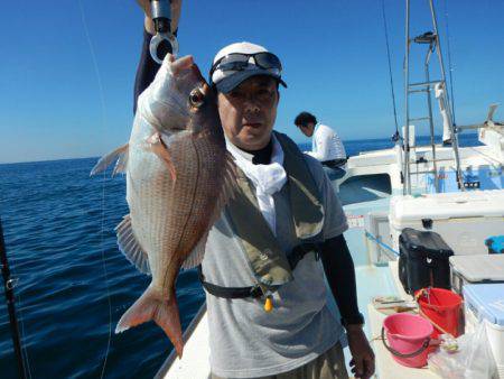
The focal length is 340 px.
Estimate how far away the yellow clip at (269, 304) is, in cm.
150.6
